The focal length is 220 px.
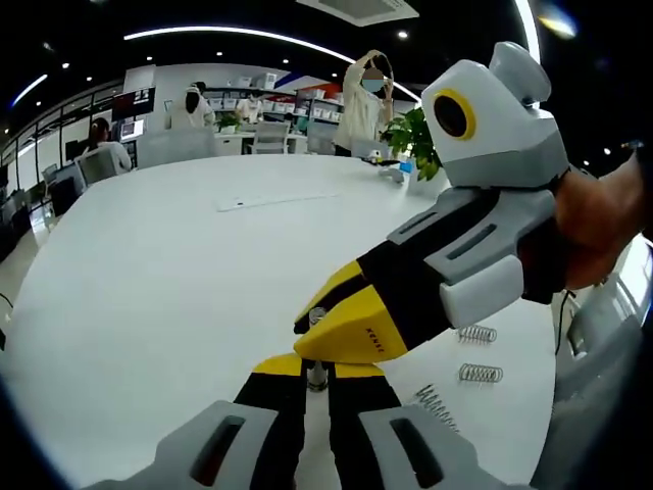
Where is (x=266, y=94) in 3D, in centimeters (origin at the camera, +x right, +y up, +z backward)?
(-133.0, 393.4, -415.5)

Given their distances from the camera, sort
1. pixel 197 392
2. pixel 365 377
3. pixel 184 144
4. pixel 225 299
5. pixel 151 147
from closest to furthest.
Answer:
pixel 365 377
pixel 197 392
pixel 225 299
pixel 151 147
pixel 184 144

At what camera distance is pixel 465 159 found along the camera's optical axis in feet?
0.29

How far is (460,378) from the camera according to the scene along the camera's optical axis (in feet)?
0.47

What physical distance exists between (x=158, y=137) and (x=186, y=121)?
1287mm

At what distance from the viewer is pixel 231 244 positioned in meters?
0.27

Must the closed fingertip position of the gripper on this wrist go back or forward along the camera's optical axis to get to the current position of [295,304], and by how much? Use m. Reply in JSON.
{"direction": "forward", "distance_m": 0.087}

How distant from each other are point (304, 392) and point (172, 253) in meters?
0.25

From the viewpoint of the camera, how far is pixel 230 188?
18.09 inches

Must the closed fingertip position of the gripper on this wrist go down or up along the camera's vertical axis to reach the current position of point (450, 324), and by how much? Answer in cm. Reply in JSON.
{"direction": "up", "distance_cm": 3.3}

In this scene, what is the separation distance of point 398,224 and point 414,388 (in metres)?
0.34

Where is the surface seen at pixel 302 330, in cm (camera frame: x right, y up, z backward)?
(-1.0, -4.1, -11.1)

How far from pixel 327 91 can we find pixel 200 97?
4547 mm

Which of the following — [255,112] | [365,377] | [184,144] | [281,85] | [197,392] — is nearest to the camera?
[365,377]

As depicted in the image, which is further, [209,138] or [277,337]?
[209,138]

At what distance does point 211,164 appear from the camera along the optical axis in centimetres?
66.7

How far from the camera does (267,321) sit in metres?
0.18

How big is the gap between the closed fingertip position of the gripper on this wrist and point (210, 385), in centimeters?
8.9

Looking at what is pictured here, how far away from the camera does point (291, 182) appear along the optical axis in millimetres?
559

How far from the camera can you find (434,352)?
0.17 meters

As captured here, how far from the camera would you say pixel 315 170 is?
729 mm

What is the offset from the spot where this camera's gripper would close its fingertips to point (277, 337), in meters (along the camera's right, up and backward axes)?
(-0.040, -0.011, -0.052)

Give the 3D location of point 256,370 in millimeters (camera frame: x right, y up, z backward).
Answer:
(-27, -50, -80)

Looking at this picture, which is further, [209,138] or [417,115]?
[209,138]

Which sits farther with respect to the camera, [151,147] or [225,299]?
[151,147]

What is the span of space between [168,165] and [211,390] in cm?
86.2

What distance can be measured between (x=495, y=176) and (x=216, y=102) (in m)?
5.56
